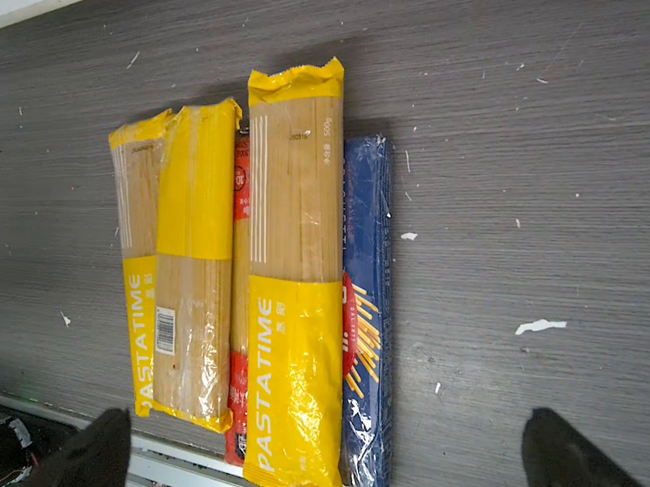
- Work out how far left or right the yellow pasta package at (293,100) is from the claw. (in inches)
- 1.4 inches left
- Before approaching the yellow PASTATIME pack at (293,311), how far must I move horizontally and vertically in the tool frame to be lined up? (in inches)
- 1.4 inches left, then 4.7 inches down
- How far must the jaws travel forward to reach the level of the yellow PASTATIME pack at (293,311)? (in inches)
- 6.8 inches
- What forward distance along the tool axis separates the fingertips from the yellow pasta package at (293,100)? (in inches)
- 9.6 inches
